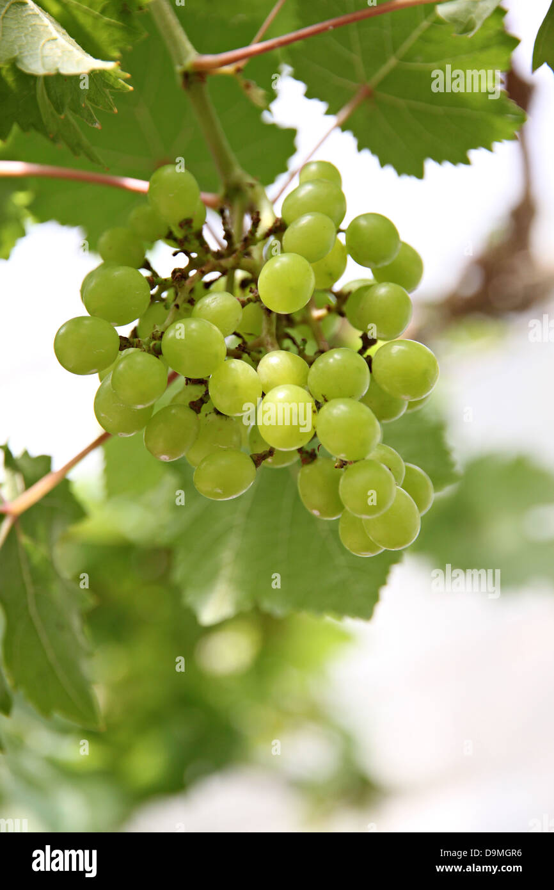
Input: Find out if the green grape @ (405,369) is farther than 400 mm from the camera
Output: no
Input: From the bunch of green grapes @ (265,353), how far is the thin brown twig @ (325,135)? Answer in a sentence.
Output: The 3D distance between the bunch of green grapes @ (265,353) and the thin brown twig @ (325,135) comes to 97 mm.
Input: I need to know: is the bunch of green grapes @ (265,353) over 110 mm from the camera?
Output: yes
Input: Distance of the thin brown twig @ (325,135) from the lens? Answer in a sentence.
Output: The distance between the lens and the thin brown twig @ (325,135) is 326 mm.
Input: Tell me if pixel (382,245) is farther away than pixel (63,504).
Output: no
Input: Which is more close to camera, pixel (222,531) or pixel (418,146)? Answer in a sentence.
Output: Of pixel (222,531) and pixel (418,146), the one in front from the camera's view is pixel (418,146).
